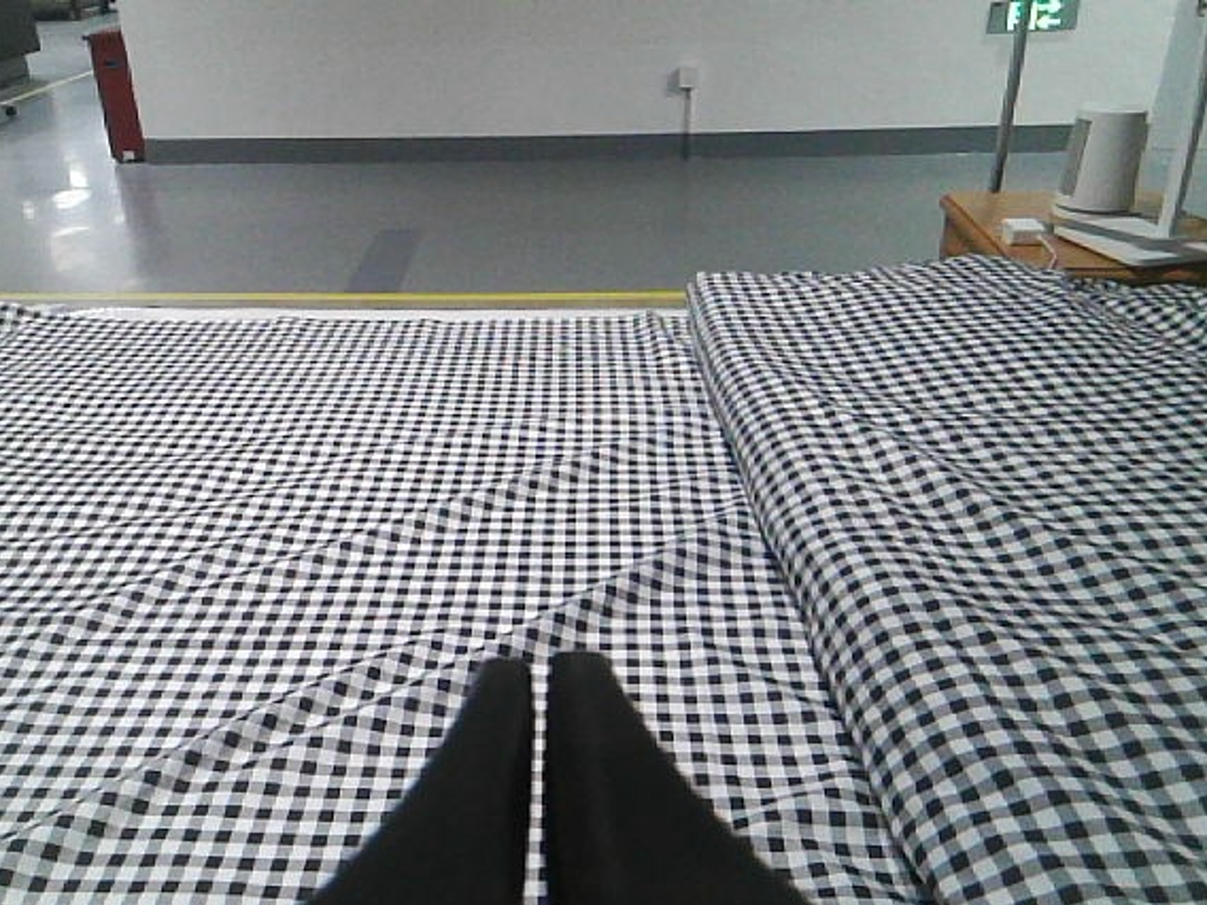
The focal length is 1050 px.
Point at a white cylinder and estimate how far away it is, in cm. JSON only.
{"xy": [1106, 147], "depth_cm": 181.1}
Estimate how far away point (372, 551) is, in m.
0.976
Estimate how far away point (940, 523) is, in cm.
84.7
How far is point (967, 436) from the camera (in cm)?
97.9
